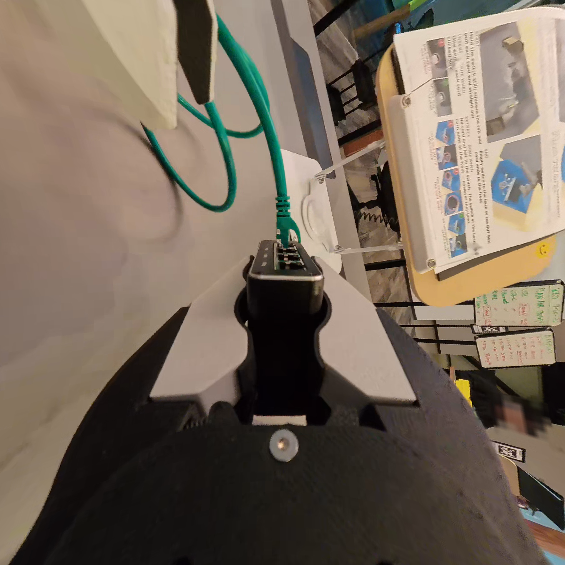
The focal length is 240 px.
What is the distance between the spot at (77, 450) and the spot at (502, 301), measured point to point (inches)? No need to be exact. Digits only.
64
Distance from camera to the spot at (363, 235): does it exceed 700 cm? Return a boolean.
False
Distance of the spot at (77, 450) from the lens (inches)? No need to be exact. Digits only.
2
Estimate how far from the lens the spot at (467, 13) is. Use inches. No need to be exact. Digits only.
138
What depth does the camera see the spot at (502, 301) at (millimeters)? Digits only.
1192
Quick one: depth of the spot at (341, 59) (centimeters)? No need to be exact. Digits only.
281
